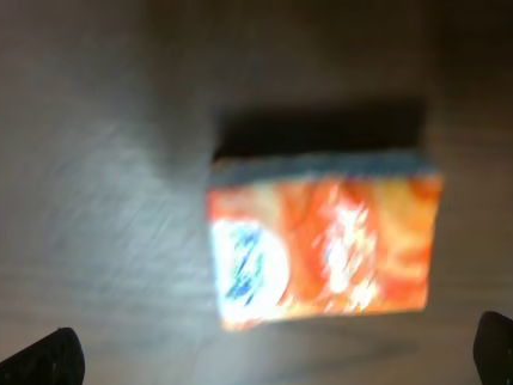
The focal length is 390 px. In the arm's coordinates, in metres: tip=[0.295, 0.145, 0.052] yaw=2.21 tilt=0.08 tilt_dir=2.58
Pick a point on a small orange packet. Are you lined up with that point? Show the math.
Small orange packet: at (322, 217)
Going straight down, the gripper lands at: (260, 276)
Error right in the picture ≈ 0.019 m
Error up in the picture ≈ 0.021 m
Picture right, in the arm's axes = (cos(yaw), sin(yaw)) = (cos(2.21), sin(2.21)) = (-0.597, 0.803)
Picture up, in the arm's axes = (-sin(yaw), cos(yaw)) = (-0.803, -0.597)
Move = error right · picture right + error up · picture up = 0.019 · (-0.597, 0.803) + 0.021 · (-0.803, -0.597) = (-0.028, 0.003) m
Goal = tip + move = (0.295, 0.145) + (-0.028, 0.003) = (0.267, 0.148) m
Length of the move = √((-0.028)² + 0.003²) = 0.028 m
Lined up (within 0.02 m)? 0.028 ≥ 0.02, so no
